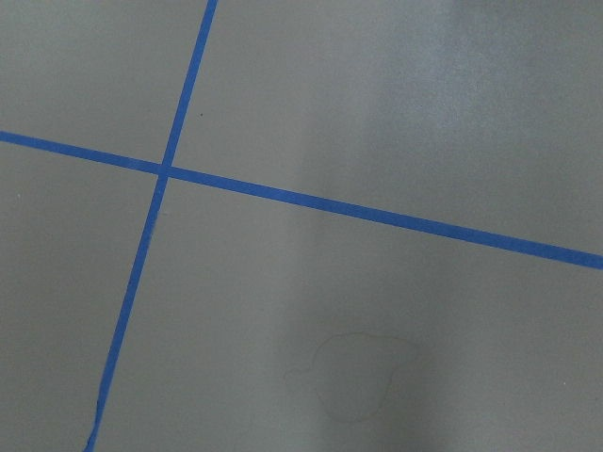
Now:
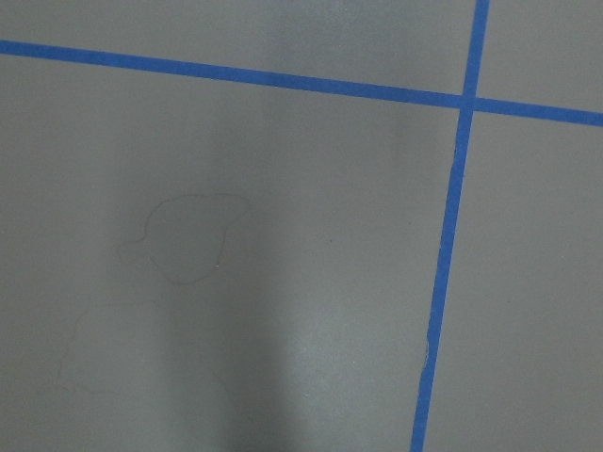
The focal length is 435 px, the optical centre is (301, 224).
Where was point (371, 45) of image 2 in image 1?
[561, 208]
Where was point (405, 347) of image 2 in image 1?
out of view
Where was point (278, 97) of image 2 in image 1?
[458, 249]
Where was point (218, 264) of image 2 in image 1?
[380, 407]
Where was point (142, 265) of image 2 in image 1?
[306, 395]
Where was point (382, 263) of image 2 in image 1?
[561, 438]
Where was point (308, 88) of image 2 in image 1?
[490, 243]
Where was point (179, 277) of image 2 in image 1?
[340, 414]
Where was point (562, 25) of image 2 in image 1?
out of view
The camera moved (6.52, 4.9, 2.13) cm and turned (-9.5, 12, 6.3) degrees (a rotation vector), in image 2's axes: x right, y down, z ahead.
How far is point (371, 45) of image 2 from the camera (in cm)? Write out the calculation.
Same point in image 1: (561, 208)
Lens distortion: small
Without the rotation = (561, 208) rotated by (9.5, -12, -6.3) degrees = (447, 118)
Shift in x = 447 - 371 = 76 px
Pixels from centre = 447 - 301 = 146 px
Depth = (focal length × move right - pixels from centre × move ahead) / shift = (435 × 6.52 - 146 × 2.13) / 76 = (2836.2 - 310.98) / 76 = 2525.22 / 76 = 33.2 cm
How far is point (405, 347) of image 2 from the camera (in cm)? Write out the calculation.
Same point in image 1: out of view, so can't triangulate
Estimated depth ≈ 34.2 cm
